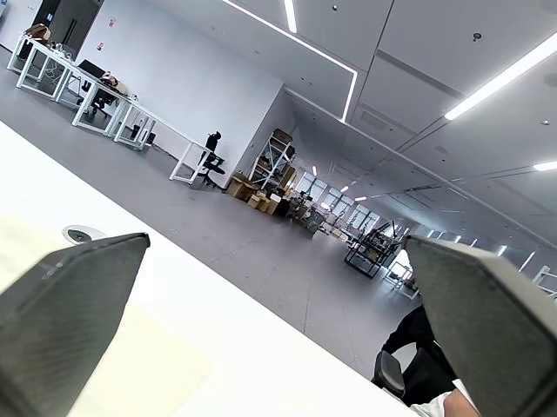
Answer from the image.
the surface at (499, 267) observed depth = 6.1 cm
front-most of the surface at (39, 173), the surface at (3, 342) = the surface at (3, 342)
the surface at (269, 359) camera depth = 34.5 cm
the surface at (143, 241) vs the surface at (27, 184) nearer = the surface at (143, 241)
